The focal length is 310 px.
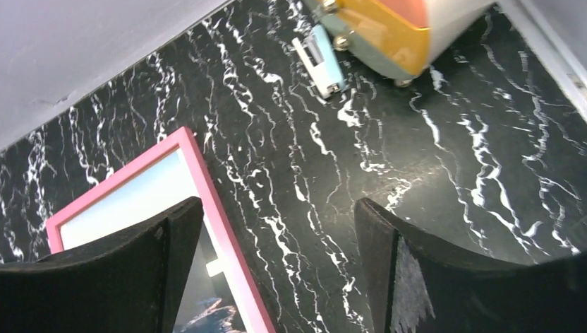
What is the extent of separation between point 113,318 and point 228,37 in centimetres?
52.5

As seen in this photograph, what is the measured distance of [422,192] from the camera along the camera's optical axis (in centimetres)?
38.9

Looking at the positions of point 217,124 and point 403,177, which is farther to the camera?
point 217,124

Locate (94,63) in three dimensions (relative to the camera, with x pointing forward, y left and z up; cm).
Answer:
(57.0, 37.5, 19.4)

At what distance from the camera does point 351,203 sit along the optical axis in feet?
1.360

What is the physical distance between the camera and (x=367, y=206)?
0.438 ft

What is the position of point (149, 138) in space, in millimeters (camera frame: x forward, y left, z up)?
(541, 255, 49)

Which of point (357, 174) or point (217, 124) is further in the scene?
point (217, 124)

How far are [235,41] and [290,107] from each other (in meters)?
0.165

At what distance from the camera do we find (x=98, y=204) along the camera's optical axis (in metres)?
0.544

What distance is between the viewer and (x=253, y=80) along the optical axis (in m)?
0.496

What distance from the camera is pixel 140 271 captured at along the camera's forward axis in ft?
0.295

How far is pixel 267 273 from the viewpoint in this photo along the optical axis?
43.3 centimetres

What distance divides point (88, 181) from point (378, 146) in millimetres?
527

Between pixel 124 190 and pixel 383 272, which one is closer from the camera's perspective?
pixel 383 272

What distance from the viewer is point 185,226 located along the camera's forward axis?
0.424ft

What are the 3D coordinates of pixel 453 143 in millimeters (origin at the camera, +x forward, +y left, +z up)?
(388, -204, 30)

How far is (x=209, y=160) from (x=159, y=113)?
14.3 cm

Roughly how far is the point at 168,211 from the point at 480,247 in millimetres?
368

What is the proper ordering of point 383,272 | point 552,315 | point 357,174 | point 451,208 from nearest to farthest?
point 552,315 → point 383,272 → point 451,208 → point 357,174

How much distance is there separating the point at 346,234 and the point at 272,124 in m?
0.196

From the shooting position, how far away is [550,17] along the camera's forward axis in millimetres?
383

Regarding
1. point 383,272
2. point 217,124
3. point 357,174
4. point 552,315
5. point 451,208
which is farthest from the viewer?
point 217,124
